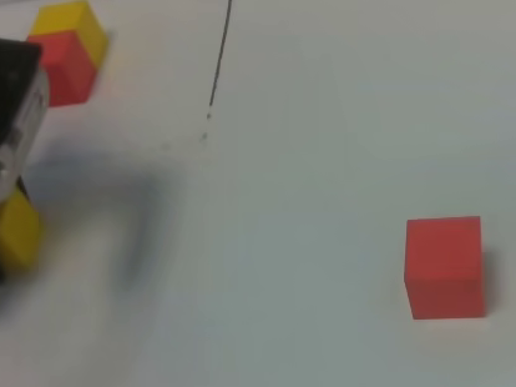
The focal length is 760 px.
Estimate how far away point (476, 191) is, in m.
0.48
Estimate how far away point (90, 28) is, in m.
0.62
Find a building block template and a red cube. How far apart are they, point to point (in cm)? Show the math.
Building block template: pixel (64, 49), depth ~ 57.7 cm
Red cube: pixel (446, 266), depth ~ 39.6 cm
Difference in the image plane ~ 31.5 cm
Depth difference = 57.7 - 39.6 = 18.1 cm
Distance = sqrt(difference in the image plane**2 + depth difference**2) = sqrt(31.5**2 + 18.1**2) = 36.3 cm
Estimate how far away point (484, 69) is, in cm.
55.0
